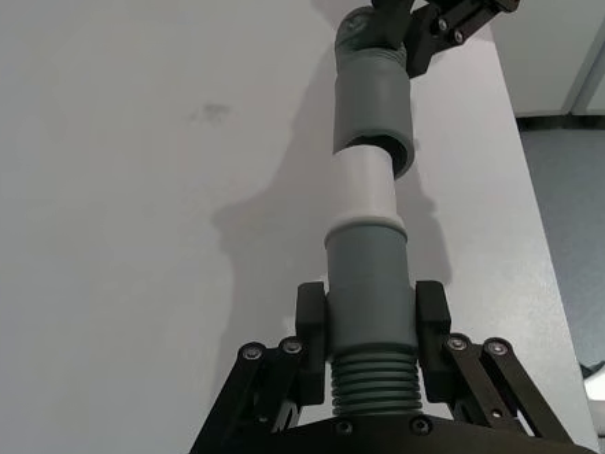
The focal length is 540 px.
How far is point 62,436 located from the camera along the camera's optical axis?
0.232 m

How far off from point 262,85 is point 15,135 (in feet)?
0.522

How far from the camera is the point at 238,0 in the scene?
44.9cm

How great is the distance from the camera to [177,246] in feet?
0.988

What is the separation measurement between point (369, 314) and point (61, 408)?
15.4cm

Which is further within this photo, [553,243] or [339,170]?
[553,243]

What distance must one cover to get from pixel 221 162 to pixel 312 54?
5.07 inches

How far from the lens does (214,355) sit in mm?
261

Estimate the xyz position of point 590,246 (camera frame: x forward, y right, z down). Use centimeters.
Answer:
(111.0, 62.1, 4.1)

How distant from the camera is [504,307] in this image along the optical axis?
0.920 feet

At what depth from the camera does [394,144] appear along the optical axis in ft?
0.713

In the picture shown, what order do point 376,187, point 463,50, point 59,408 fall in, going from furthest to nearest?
1. point 463,50
2. point 59,408
3. point 376,187

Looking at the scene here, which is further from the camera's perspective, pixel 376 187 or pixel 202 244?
pixel 202 244

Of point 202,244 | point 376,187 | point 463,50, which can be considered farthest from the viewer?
point 463,50

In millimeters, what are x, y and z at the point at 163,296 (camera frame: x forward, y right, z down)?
(280, -70, 36)

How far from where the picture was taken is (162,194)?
1.062 feet

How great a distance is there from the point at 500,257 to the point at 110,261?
0.696ft

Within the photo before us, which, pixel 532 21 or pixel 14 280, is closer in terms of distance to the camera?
pixel 14 280

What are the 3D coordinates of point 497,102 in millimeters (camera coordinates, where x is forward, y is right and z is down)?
(366, 135, -87)

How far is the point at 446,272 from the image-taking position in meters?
0.294

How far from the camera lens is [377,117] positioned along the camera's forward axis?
0.209 metres

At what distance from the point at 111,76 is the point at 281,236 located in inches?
7.19

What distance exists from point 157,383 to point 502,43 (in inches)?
42.10
